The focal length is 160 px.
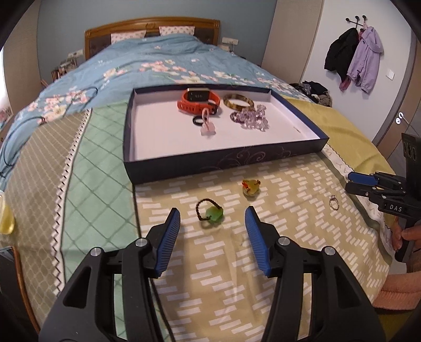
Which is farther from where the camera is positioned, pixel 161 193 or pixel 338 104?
pixel 338 104

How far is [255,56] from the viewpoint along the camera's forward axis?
2126mm

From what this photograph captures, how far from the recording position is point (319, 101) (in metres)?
1.29

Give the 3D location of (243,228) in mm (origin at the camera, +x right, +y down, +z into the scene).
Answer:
(28, 52, 136)

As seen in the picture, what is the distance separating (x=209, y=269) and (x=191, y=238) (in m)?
0.03

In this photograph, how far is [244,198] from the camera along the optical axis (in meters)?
0.16

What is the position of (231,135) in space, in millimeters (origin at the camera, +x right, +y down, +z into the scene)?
(27, -48, 224)

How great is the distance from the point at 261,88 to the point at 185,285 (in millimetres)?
376

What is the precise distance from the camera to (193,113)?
244mm

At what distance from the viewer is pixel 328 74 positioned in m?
1.24

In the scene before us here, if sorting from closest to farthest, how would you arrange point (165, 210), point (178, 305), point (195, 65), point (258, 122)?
1. point (178, 305)
2. point (165, 210)
3. point (258, 122)
4. point (195, 65)

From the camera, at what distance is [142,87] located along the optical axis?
241mm

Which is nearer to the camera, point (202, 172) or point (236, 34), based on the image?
point (202, 172)

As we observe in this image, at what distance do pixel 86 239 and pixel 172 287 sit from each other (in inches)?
3.30

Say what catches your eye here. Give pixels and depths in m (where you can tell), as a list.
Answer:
- patterned bedspread (302, 215): 0.153 m
- small black ring (198, 120)
- shallow dark box (224, 160): 0.168 m

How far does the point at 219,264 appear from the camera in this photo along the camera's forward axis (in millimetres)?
112

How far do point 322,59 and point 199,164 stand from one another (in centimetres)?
210.0

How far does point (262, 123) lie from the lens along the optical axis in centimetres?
26.1
